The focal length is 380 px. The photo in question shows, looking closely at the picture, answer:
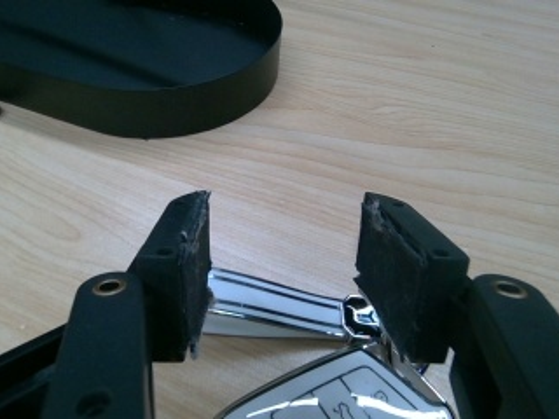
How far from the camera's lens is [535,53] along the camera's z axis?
0.296 m

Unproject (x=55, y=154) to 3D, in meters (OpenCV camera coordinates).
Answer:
(-0.116, -0.028, 0.188)

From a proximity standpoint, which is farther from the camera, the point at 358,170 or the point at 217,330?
the point at 358,170

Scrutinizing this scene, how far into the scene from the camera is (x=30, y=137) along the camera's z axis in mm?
195

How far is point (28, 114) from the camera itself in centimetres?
20.6

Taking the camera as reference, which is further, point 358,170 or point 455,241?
point 358,170

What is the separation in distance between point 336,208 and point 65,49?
21.6 centimetres

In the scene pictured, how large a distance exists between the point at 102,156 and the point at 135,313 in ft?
0.500

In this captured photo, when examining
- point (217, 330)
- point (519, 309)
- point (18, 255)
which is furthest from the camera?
point (18, 255)

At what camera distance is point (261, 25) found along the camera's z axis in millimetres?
270

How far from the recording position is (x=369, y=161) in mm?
202

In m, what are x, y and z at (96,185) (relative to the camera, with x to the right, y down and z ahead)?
(-0.088, -0.011, 0.177)

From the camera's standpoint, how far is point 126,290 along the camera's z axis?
66mm

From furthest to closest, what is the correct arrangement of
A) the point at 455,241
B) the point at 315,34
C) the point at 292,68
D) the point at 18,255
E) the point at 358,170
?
the point at 315,34, the point at 292,68, the point at 358,170, the point at 455,241, the point at 18,255

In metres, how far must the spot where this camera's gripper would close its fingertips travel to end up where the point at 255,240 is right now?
0.053

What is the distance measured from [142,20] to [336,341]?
0.891 ft

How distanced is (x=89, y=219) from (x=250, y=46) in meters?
0.171

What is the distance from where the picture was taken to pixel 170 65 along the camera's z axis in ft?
0.802

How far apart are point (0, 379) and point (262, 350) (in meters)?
0.088

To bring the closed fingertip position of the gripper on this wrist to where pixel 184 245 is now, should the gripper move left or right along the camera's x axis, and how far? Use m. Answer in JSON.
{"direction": "left", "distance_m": 0.020}

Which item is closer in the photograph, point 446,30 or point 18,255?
point 18,255

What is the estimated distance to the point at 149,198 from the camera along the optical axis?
0.174 m

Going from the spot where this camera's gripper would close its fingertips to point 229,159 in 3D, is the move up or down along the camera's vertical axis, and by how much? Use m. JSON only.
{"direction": "up", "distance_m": 0.032}

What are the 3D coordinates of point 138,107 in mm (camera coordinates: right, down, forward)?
(-70, -51, 185)

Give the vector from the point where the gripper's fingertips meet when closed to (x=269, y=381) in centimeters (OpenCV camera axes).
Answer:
(-0.4, 4.7, 0.5)

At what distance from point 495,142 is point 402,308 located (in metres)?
0.179

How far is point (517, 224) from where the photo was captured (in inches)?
7.16
